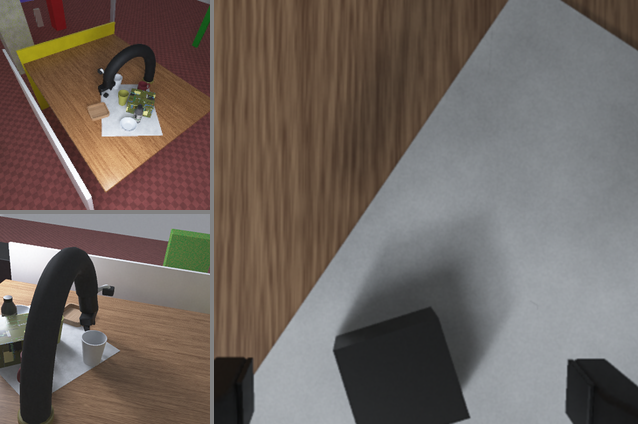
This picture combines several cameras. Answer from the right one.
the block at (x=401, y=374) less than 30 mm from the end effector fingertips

Yes

